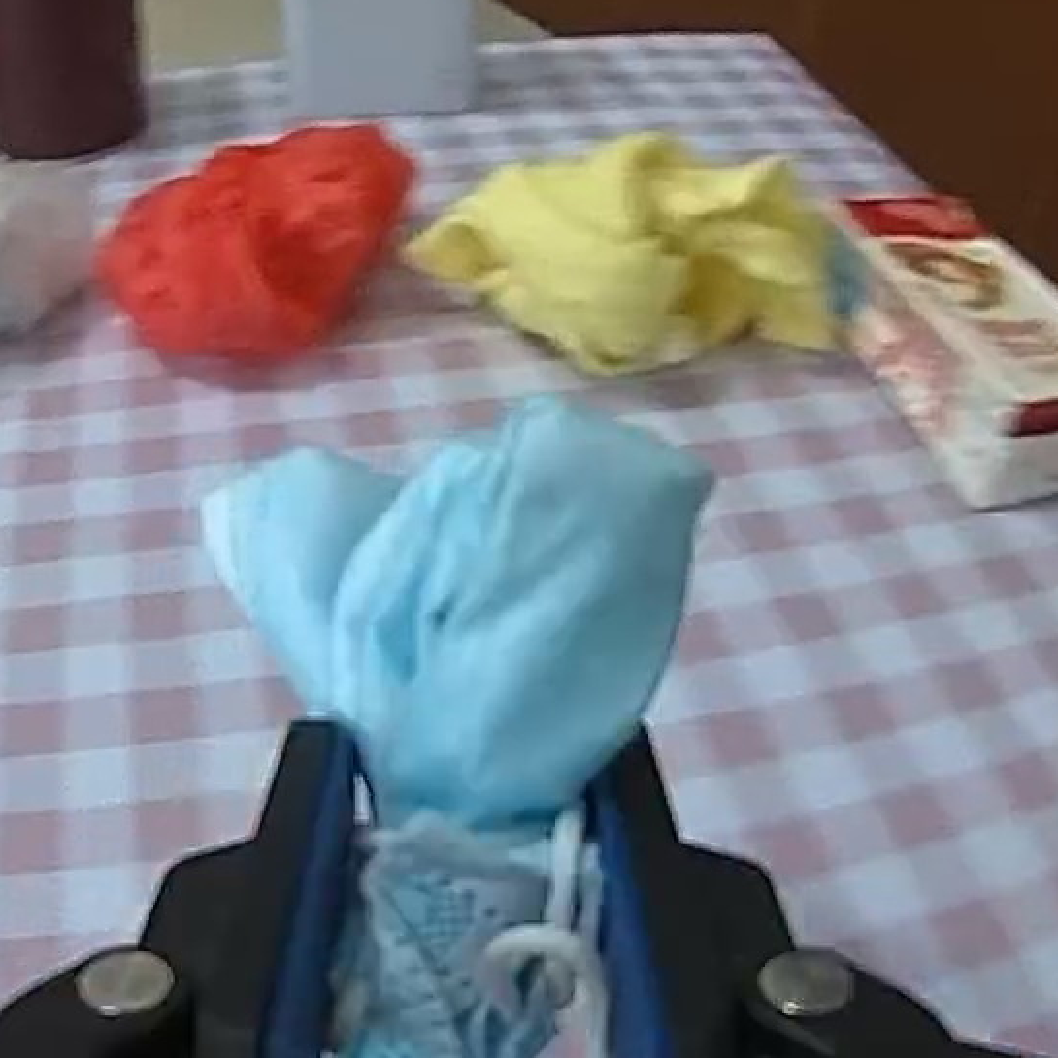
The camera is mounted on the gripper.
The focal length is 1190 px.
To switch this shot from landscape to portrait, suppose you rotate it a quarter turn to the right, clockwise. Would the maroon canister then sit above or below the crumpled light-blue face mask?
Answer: Above.
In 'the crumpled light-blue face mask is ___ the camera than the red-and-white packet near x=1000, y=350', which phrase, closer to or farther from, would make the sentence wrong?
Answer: Farther from.
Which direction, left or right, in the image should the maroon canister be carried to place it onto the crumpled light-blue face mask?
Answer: Right.
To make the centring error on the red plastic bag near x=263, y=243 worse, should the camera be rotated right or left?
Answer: Right.
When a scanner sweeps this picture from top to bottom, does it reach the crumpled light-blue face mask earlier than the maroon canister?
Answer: No.
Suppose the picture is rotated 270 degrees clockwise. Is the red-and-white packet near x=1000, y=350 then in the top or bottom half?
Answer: Top.
